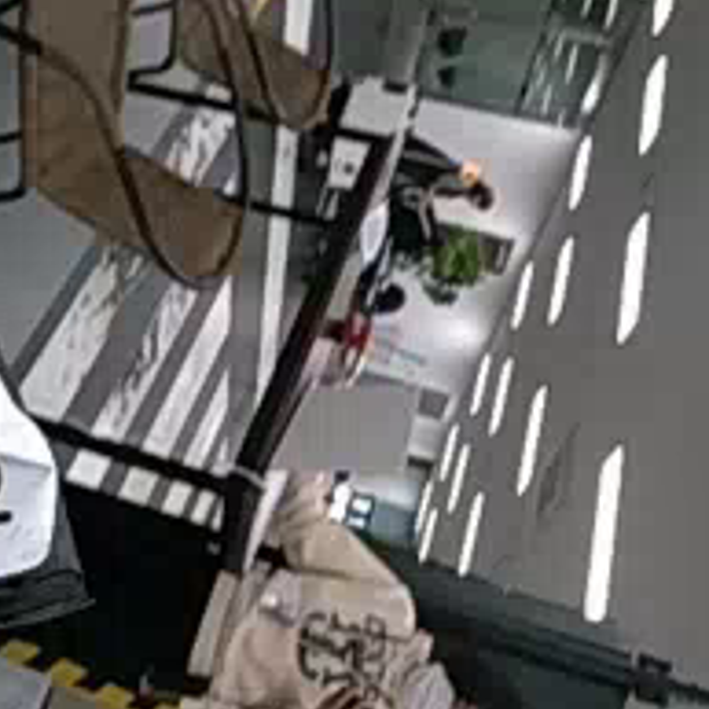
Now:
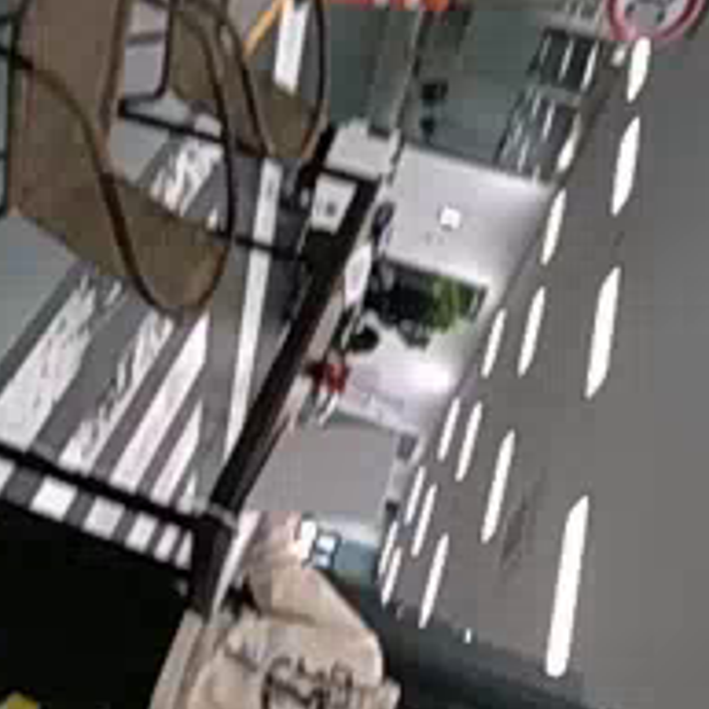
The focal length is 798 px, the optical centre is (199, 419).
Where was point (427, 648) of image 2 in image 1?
[460, 600]
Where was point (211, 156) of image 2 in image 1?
[225, 123]
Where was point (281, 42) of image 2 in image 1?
[289, 3]
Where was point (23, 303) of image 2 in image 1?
[47, 280]
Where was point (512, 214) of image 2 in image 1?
[536, 163]
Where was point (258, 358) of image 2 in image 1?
[282, 323]
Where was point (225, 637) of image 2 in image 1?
[260, 594]
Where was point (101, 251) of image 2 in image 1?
[118, 225]
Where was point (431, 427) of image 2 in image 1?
[462, 385]
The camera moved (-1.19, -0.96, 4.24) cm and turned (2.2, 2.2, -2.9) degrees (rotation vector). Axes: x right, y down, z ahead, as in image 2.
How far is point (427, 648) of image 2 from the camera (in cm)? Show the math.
Match in image 1: (460, 600)
Lens distortion: small
Corrected for the turn = (460, 600) rotated by (-2.2, -2.2, 2.9) degrees = (419, 642)
Shift in x = 419 − 427 = -8 px, too small to triangulate
Depth ≈ 198.2 cm
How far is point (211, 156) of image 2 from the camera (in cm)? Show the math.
Match in image 1: (225, 123)
Lens distortion: small
Corrected for the turn = (225, 123) rotated by (-2.2, -2.2, 2.9) degrees = (208, 159)
Shift in x = 208 − 211 = -3 px, too small to triangulate
Depth ≈ 397.8 cm
